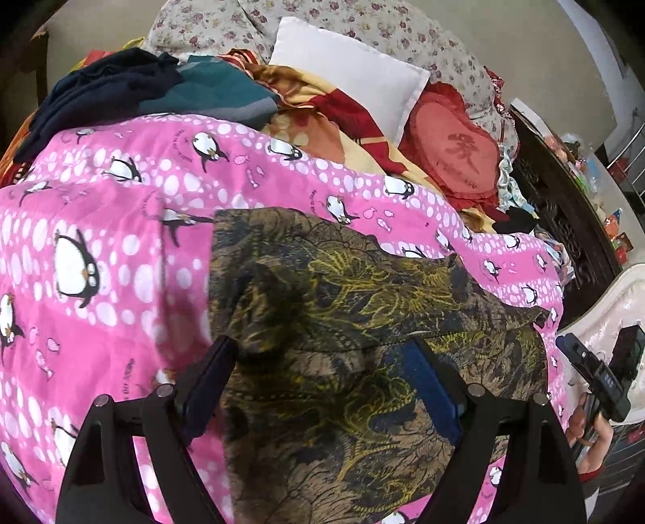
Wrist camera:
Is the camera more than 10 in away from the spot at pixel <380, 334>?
no
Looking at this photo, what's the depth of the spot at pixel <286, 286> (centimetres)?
13.6
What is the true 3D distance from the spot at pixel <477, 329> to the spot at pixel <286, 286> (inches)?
6.5
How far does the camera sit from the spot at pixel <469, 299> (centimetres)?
19.1
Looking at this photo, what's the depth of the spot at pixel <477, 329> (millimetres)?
180
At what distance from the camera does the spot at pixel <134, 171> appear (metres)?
0.187
